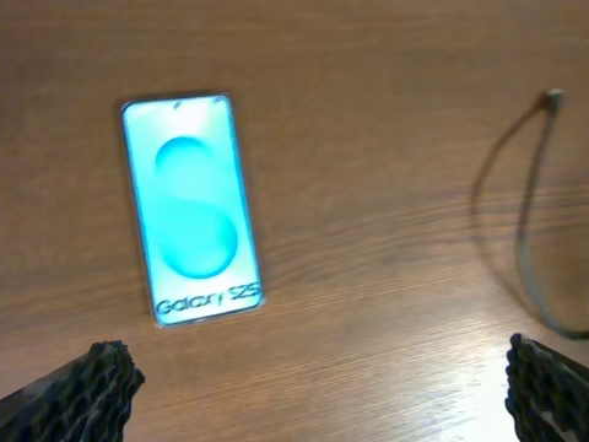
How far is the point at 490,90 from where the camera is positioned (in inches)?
12.95

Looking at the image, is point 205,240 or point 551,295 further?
point 551,295

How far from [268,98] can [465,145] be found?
0.542 feet

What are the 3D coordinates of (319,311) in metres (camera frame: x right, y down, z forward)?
(0.019, 0.065, 0.288)

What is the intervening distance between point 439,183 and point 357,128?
8.0 centimetres

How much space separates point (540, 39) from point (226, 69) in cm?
28.2

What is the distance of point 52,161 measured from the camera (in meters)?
0.266

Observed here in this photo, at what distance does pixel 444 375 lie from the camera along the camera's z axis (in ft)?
0.989

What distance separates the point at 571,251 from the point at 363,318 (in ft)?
0.661

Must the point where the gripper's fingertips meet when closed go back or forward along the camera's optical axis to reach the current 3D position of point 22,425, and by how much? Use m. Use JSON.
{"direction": "back", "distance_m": 0.029}

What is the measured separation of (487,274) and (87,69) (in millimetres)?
331

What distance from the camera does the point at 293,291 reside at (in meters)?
0.286

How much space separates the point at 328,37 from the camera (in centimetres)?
30.6

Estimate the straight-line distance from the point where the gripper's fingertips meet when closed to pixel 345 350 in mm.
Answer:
206

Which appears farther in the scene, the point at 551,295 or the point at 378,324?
the point at 551,295

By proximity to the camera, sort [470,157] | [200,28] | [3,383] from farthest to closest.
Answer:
[470,157] → [200,28] → [3,383]

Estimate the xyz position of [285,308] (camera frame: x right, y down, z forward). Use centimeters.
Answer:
(-0.6, 6.2, 28.4)

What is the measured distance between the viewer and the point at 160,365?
0.876 feet

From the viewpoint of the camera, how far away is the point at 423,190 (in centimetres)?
31.0

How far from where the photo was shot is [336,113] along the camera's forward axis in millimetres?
303

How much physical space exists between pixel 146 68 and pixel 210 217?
11.2cm

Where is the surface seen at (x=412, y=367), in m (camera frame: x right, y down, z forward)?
(0.091, 0.112, 0.297)

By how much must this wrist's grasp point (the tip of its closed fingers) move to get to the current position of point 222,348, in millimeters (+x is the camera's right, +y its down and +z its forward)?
(-55, 52, 179)

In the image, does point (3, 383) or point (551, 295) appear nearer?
point (3, 383)

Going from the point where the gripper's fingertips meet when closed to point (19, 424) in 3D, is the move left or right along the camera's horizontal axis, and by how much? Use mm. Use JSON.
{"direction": "left", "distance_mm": 49}

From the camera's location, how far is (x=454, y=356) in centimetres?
30.4

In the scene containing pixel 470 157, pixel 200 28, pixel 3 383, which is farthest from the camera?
pixel 470 157
